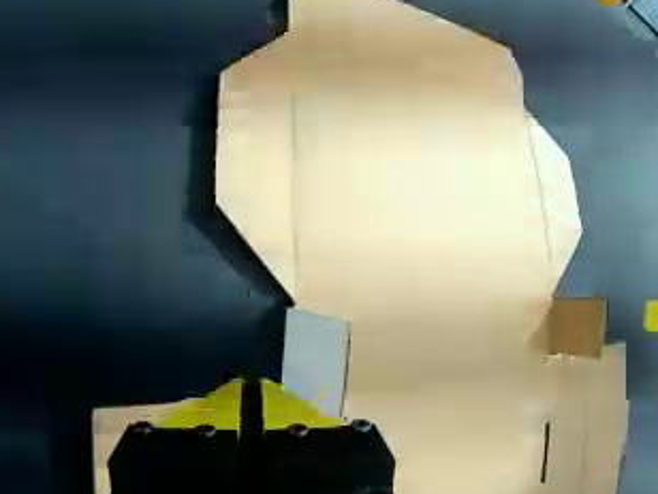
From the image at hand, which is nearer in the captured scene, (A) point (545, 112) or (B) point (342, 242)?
(B) point (342, 242)

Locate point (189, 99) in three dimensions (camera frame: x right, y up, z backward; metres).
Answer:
(-0.061, 0.066, -0.187)

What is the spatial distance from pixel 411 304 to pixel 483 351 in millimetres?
60

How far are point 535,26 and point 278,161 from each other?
0.996 feet

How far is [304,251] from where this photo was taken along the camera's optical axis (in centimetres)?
19.8

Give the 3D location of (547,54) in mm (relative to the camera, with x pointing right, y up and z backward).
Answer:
(202, 164, -343)

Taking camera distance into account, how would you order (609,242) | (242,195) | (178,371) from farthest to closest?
(609,242), (242,195), (178,371)

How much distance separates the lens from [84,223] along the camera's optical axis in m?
0.16

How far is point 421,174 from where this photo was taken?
23.7cm

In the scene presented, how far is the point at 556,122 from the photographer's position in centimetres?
32.2

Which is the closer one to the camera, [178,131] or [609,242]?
[178,131]

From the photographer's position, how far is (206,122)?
0.19 m

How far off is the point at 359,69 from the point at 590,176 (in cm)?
23.5

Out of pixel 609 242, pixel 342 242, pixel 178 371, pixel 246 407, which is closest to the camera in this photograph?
pixel 246 407

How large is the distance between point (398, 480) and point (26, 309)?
0.19 meters

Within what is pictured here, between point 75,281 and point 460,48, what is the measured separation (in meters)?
0.27

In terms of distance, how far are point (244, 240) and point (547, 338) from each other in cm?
21.1

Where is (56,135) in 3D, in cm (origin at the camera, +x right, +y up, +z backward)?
(-11.1, 4.5, -15.7)

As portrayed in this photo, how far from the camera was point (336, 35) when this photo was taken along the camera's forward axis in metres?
0.23

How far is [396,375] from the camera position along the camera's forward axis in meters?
0.21

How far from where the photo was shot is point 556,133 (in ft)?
1.04

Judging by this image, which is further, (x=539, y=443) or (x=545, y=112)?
(x=545, y=112)

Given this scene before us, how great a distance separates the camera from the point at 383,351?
210mm
